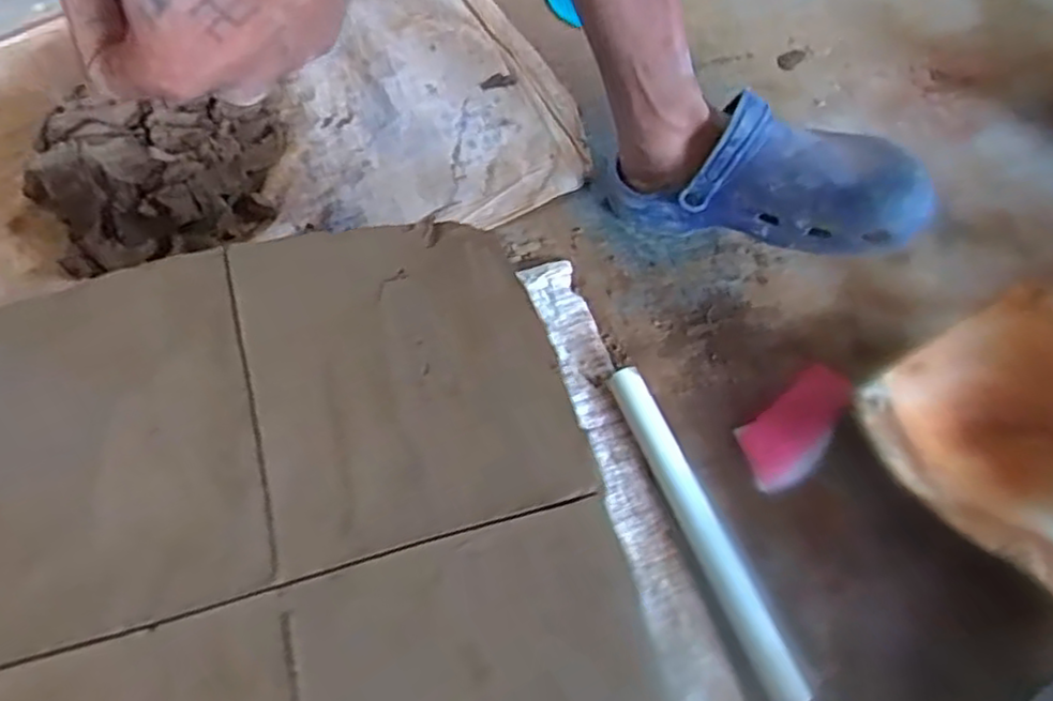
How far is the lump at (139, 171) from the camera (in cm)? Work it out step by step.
Edges: (28, 162), (279, 162)
True size ≈ 21.7 cm
Size in pixels = 279 − 28 = 251 px
Focal length ≈ 740 px
Depth = focal length × true size ÷ size in pixels = 740 × 21.7 ÷ 251 = 64.0 cm
